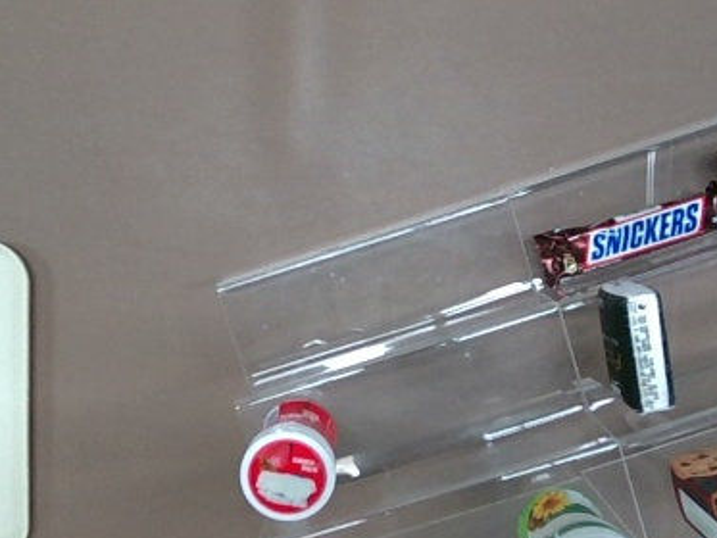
The estimated depth of pixel (539, 114) from the camera is 57.4 cm.
The estimated depth of pixel (54, 125) from the camera is 58.5 cm.
The estimated depth of pixel (318, 360) from the camera is 58.5 cm.
